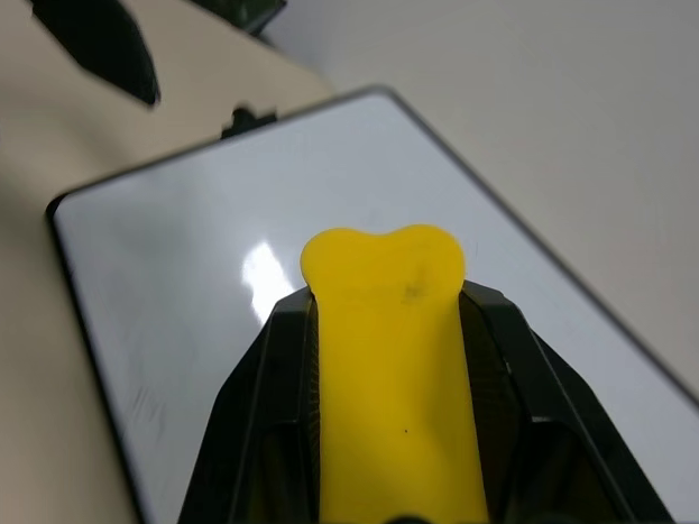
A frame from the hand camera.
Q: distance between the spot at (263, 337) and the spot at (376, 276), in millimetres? 28 millimetres
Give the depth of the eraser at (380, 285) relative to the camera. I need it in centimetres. 9.3 centimetres
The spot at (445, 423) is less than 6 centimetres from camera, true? no
